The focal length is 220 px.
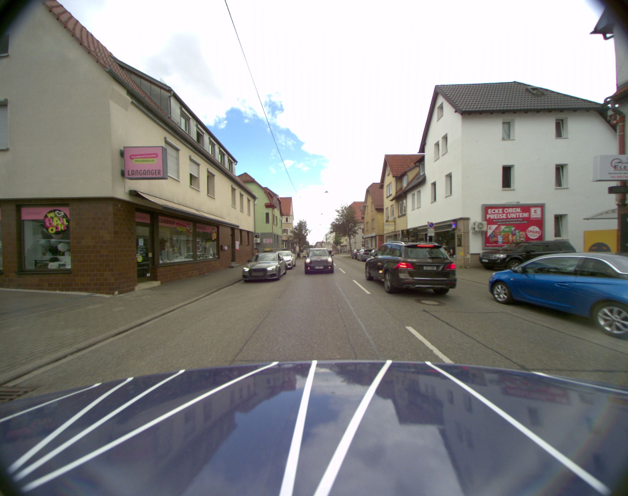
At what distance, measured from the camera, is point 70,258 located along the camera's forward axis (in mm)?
7567

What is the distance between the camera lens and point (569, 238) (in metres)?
13.8

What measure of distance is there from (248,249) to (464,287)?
1837 cm

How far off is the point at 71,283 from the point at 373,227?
3460 cm

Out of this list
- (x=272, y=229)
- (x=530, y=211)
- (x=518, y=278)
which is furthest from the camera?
(x=272, y=229)

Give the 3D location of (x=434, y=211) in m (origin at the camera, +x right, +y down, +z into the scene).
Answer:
(9.33, -3.04, 17.33)

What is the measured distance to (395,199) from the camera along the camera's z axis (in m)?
25.3

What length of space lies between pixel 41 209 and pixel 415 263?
1139 cm

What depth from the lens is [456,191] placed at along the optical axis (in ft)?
47.6

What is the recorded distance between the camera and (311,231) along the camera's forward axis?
125 ft

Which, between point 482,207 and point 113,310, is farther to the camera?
point 482,207

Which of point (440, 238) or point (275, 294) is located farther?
point (440, 238)

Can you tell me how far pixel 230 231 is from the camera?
1645cm

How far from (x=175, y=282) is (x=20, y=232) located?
15.4 ft

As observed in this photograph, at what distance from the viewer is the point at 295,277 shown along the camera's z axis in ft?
41.8

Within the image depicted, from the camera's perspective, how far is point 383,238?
3370 cm

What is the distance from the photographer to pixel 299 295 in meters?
7.91

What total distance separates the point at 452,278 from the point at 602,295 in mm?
2329

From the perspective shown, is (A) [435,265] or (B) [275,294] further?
(B) [275,294]

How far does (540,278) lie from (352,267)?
1288 centimetres

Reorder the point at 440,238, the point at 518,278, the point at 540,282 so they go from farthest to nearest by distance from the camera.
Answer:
the point at 440,238 → the point at 518,278 → the point at 540,282

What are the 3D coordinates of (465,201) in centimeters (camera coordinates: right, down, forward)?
(937, -306, 1381)

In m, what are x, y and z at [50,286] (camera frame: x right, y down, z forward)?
(-8.33, 1.14, 6.95)
